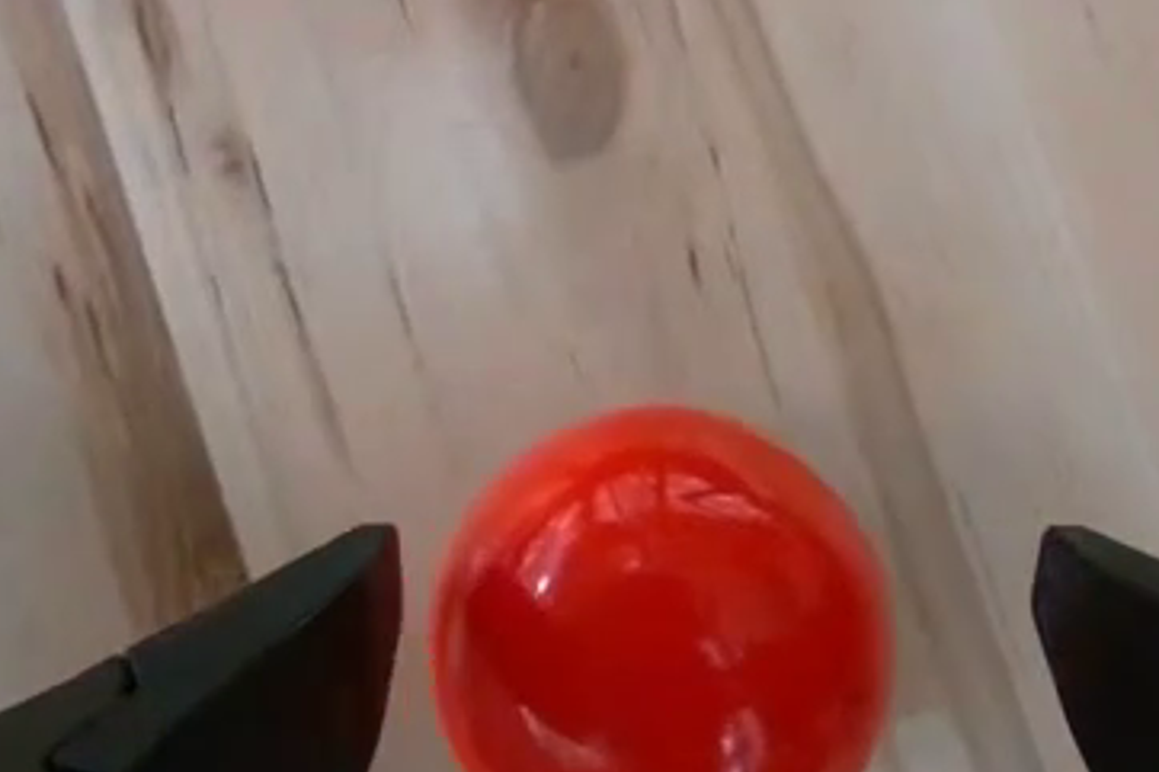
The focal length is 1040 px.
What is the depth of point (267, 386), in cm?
14.3
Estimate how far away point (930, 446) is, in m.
0.154
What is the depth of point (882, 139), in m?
0.157
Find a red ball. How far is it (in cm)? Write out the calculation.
Location: (657, 600)
Endpoints: (433, 643), (888, 643)
Apparent size = 888 − 433 = 455 px
Actual size ≈ 5.2 cm
Depth = focal length × actual size ÷ apparent size = 1040 × 5.2 ÷ 455 = 11.9 cm
